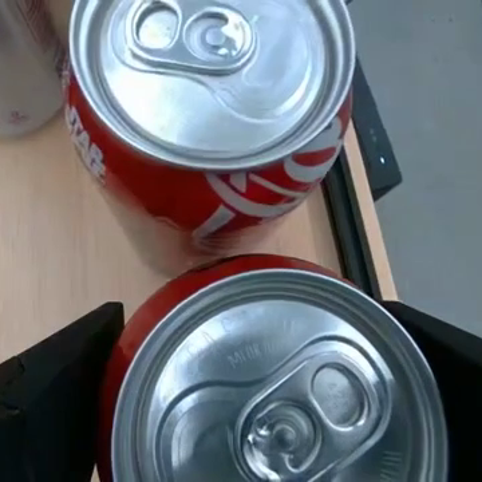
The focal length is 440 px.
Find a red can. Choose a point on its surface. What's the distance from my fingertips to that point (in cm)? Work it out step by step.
Where the fingertips would meet: pixel (260, 318), depth ≈ 10.9 cm
Red can: pixel (209, 81), depth ≈ 8.0 cm
Forward = object depth - fingertip depth = 8.0 - 10.9 = -2.9 cm
Right of the fingertips ≈ -1.2 cm
Down from the fingertips ≈ -4.8 cm
Distance = √(forward² + right² + down²) = √((-2.9)² + (-1.2)² + (-4.8)²) = 5.7 cm
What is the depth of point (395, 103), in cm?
127.5
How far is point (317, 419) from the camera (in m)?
0.069
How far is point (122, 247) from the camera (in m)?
0.199
